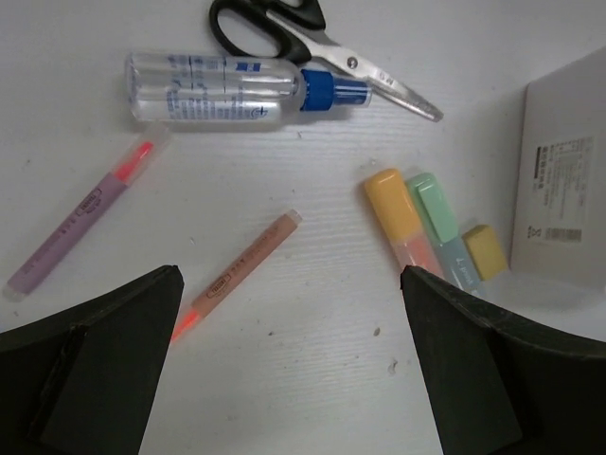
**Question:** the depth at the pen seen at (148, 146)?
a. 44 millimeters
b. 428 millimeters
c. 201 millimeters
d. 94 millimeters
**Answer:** c. 201 millimeters

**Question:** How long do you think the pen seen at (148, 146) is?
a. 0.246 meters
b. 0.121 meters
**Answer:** b. 0.121 meters

